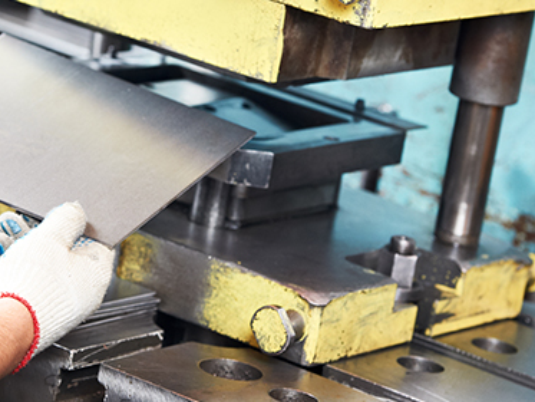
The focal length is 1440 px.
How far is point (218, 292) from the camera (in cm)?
146.6
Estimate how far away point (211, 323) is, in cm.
147.3
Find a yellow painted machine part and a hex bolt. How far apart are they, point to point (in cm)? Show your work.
Yellow painted machine part: at (258, 292), depth ≈ 143.6 cm
Hex bolt: at (277, 329), depth ≈ 139.4 cm
Gap in the image plane ≈ 3.6 cm
Depth gap = 143.6 - 139.4 = 4.2 cm
Straight-line distance = √(gap in the image plane² + depth gap²) = √(3.6² + 4.2²) = 5.5 cm
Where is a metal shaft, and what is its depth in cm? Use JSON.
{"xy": [481, 119], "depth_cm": 157.8}
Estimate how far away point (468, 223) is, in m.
1.604
